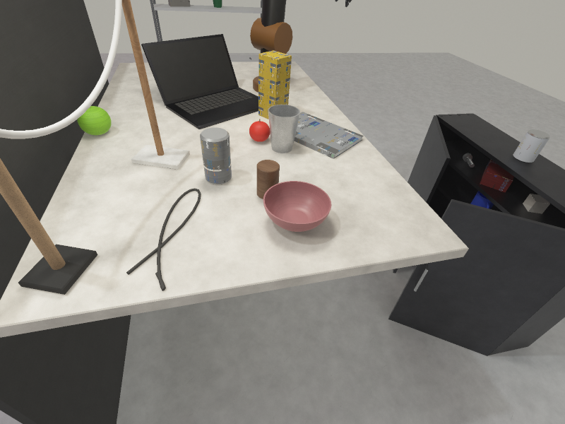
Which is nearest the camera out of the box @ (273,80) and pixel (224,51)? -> the box @ (273,80)
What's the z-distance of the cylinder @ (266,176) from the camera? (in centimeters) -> 67.3 cm
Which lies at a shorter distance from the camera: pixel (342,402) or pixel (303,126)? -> pixel (303,126)
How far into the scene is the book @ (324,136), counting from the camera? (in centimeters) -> 94.9 cm
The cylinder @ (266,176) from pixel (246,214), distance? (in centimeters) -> 9.5 cm
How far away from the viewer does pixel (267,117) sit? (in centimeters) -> 105.0 cm
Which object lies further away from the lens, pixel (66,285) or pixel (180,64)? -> pixel (180,64)
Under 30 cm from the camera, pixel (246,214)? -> no
